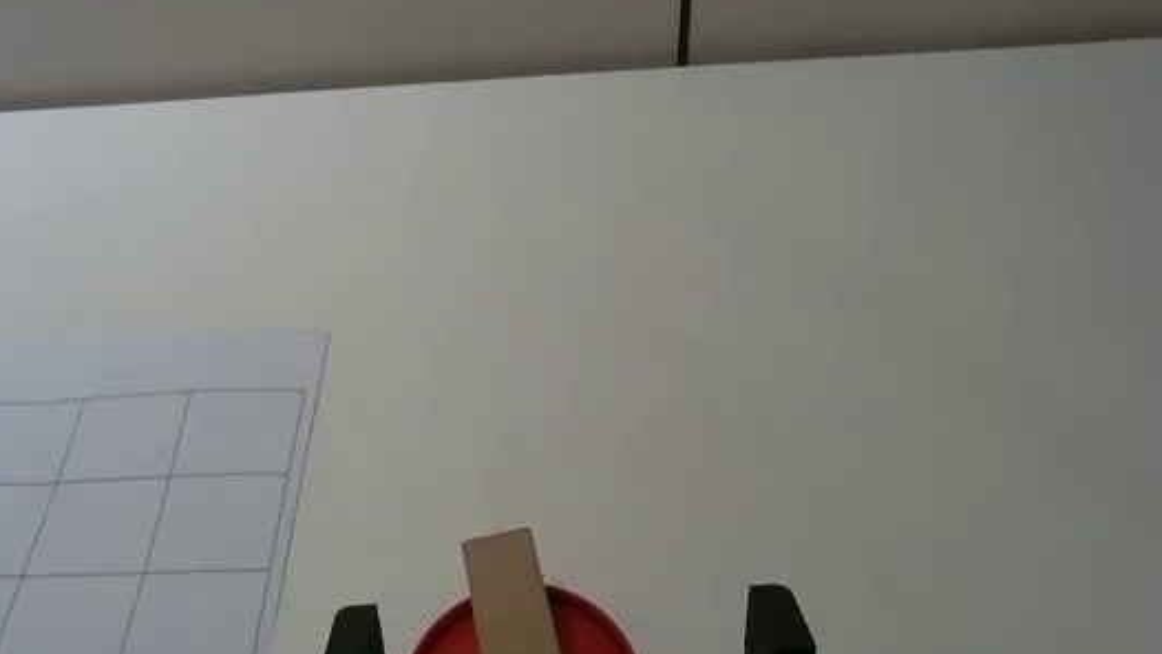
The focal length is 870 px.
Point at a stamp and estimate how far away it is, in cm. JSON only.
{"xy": [515, 639], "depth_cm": 21.2}
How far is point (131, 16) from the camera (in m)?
0.379
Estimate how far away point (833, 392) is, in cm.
29.7
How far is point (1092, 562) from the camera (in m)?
0.260
